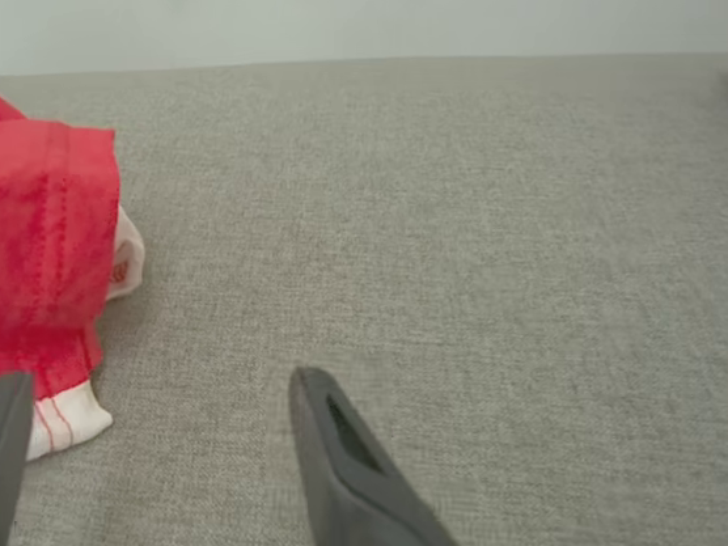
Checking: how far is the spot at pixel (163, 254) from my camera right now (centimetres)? 20.3 cm
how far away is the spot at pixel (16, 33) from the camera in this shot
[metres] 0.509 m
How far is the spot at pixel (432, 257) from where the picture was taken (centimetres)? 21.3 cm
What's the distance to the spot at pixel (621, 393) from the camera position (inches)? 7.0 in
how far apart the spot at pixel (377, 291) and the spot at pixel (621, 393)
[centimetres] 6.6 cm
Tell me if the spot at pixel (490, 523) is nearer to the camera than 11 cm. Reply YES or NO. NO
